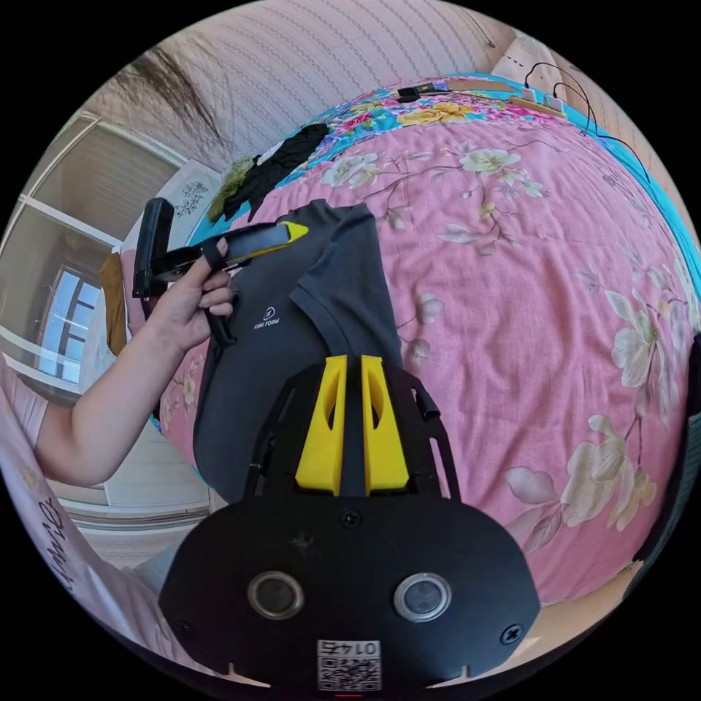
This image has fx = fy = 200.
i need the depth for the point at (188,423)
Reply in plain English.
Depth: 37.6 centimetres.

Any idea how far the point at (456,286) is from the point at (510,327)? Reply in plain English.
Looks like 5.7 centimetres.

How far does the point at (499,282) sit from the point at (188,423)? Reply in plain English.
Around 60.2 centimetres.

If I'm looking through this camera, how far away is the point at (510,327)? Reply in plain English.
About 12.7 centimetres.

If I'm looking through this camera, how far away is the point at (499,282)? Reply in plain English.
The camera is 13.8 centimetres from the point at (499,282).

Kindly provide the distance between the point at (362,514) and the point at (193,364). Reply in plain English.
Straight line: 51.7 centimetres.

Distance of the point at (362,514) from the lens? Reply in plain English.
Its depth is about 4.5 centimetres.

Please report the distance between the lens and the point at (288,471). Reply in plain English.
It's about 6.0 centimetres away.

